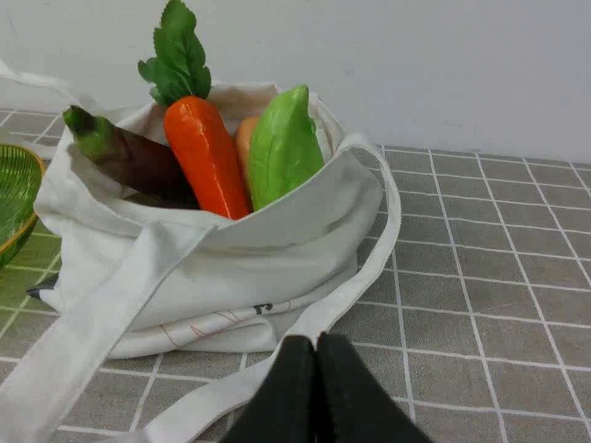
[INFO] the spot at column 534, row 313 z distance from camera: 38.1 cm
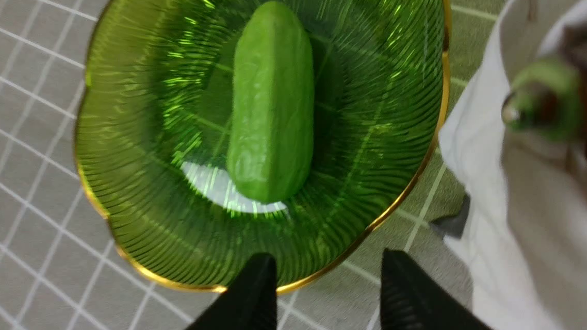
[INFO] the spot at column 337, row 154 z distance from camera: 27.7 cm
